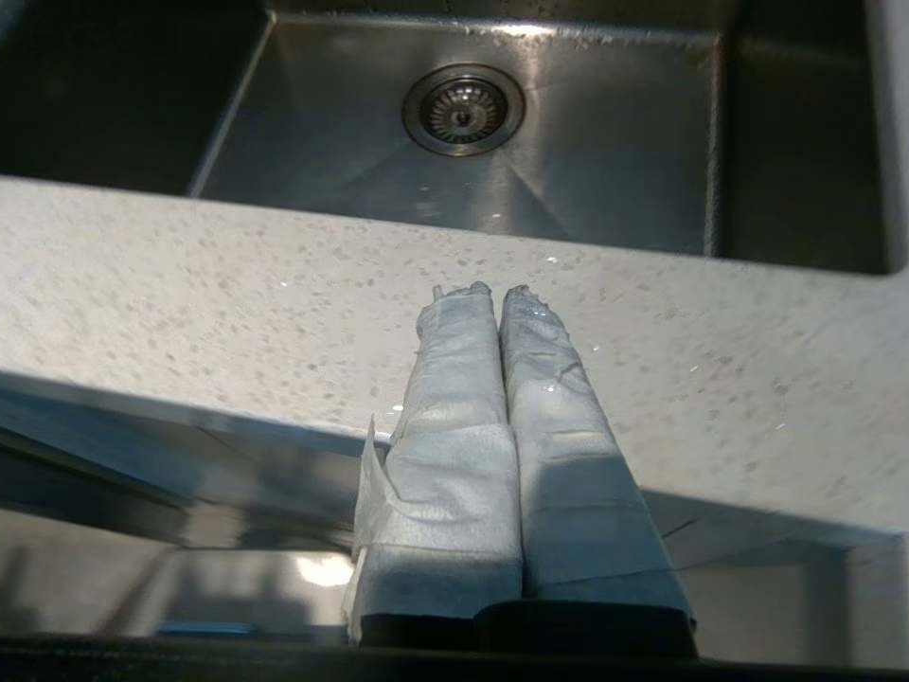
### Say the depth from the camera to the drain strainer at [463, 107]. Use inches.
24.3

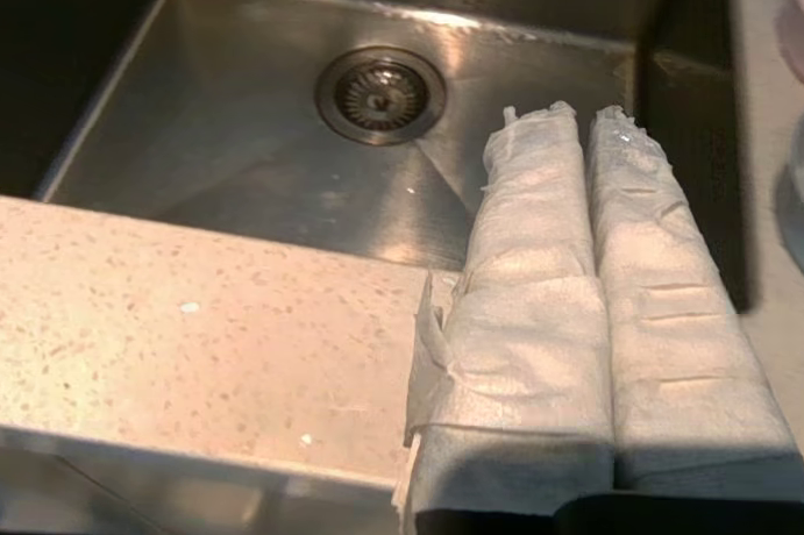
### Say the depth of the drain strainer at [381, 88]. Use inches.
28.6

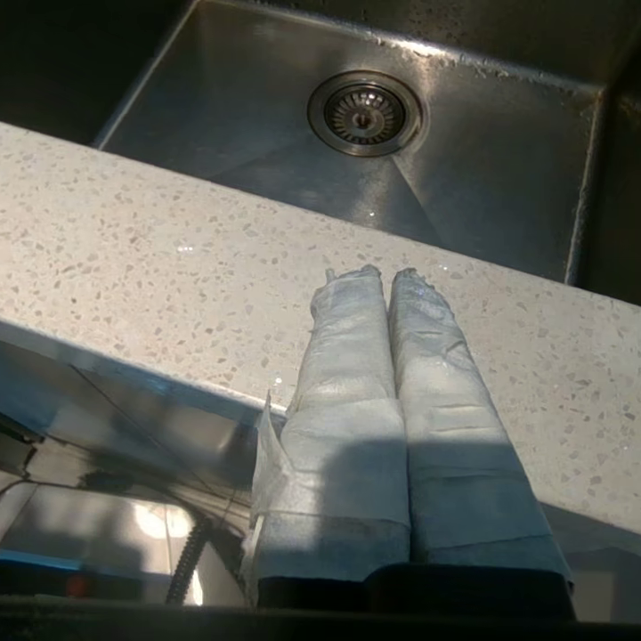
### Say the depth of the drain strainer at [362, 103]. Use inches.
24.7

